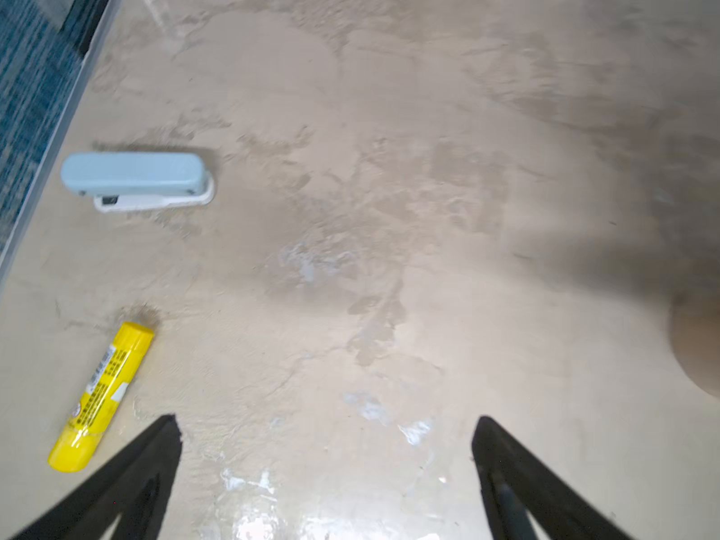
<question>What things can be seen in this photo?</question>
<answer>A stapler, a glue stick, part of a brown rounded object, gripper fingers and a table</answer>
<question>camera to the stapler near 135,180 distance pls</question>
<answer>22.2 cm</answer>
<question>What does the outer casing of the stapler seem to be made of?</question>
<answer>It seems to be made of smooth plastic.</answer>
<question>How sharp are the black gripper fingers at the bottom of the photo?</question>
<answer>Blurry and out of focus</answer>
